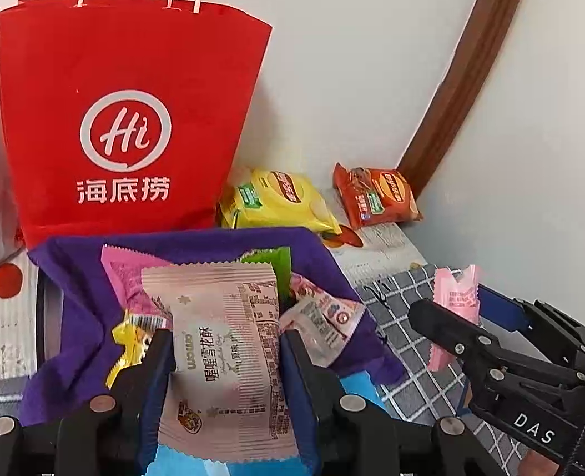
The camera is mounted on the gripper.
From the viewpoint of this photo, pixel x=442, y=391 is 15 inches away.
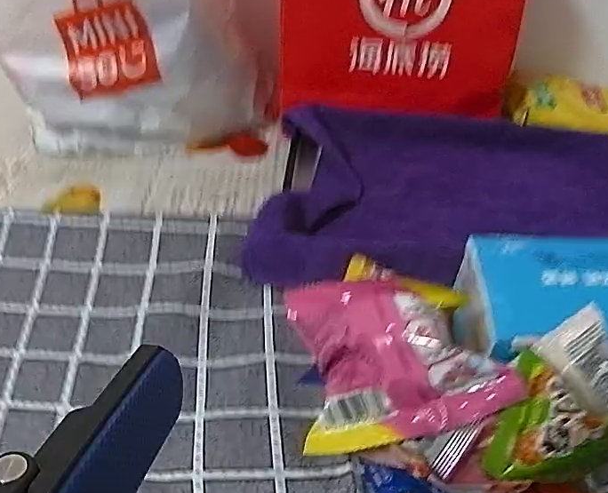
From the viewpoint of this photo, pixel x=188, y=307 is 14 inches away.
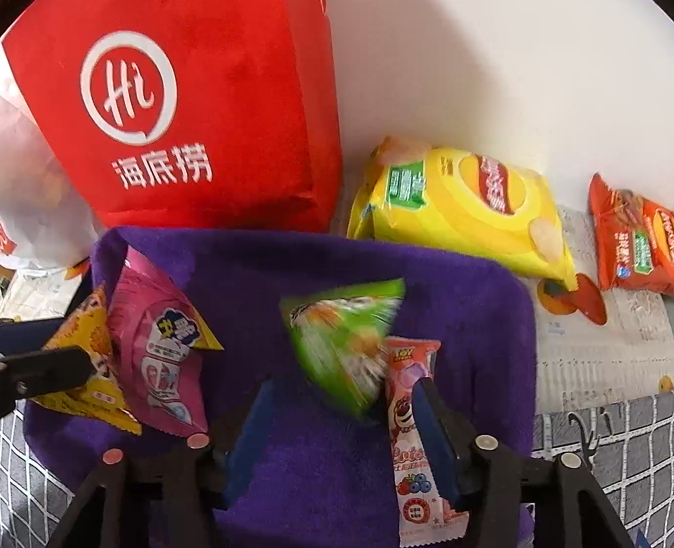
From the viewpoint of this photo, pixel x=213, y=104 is 5 inches away.
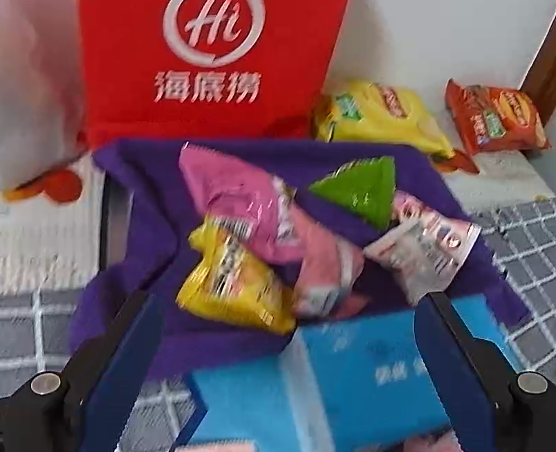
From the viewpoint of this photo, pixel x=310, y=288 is 12 inches away.
